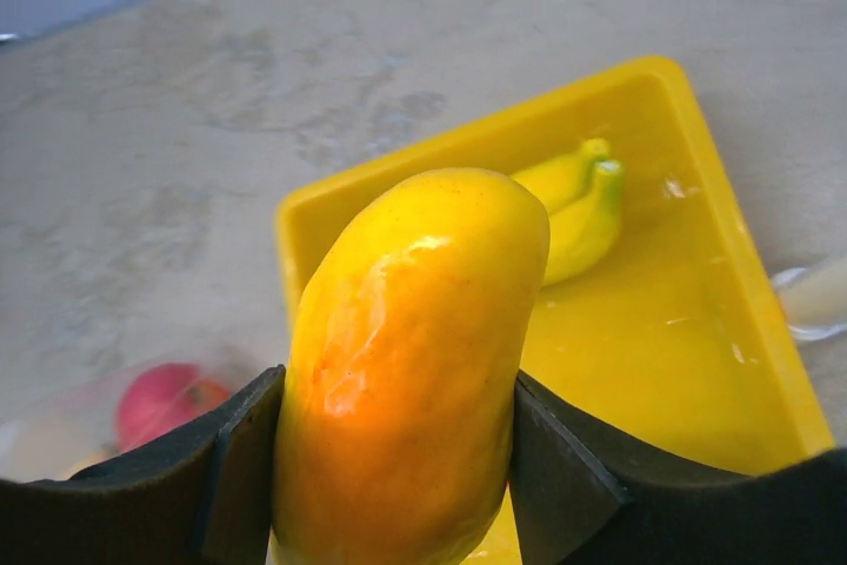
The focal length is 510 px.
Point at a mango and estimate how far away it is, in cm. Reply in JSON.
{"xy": [426, 279], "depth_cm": 11.0}
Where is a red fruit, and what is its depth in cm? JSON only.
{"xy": [171, 394], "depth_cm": 34.0}
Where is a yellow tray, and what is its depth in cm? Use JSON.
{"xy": [662, 347], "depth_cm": 28.7}
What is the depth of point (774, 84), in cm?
29.4
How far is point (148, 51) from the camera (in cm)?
51.0
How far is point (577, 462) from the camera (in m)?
0.08
